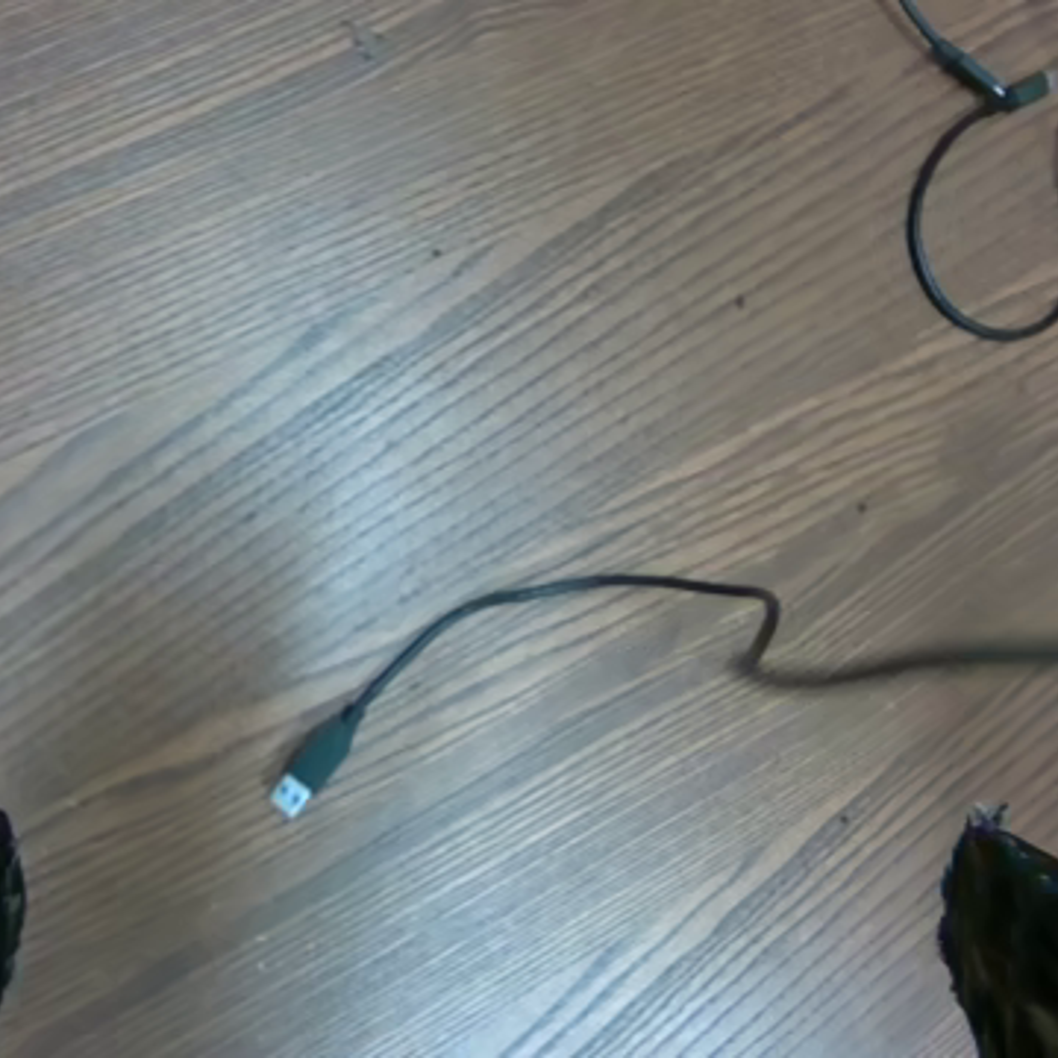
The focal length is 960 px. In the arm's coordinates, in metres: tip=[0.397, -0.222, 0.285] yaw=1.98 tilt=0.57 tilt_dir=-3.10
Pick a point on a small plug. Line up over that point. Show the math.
Small plug: at (321, 753)
Where the gripper would land: (326, 667)
Offset right in the image ≈ -0.002 m
Offset up in the image ≈ -0.034 m
Image right, in the arm's axes = (cos(yaw), sin(yaw)) = (cos(1.98), sin(1.98)) = (-0.398, 0.917)
Image up, in the arm's axes = (-sin(yaw), cos(yaw)) = (-0.917, -0.398)
Move = offset right · image right + offset up · image up = -0.002 · (-0.398, 0.917) + (-0.034) · (-0.917, -0.398) = (0.032, 0.012) m
Target = tip + move = (0.397, -0.222) + (0.032, 0.012) = (0.429, -0.210) m
Distance to move = √(0.032² + 0.012²) = 0.034 m
Lined up already (within 0.02 m)? 0.034 ≥ 0.02, so no
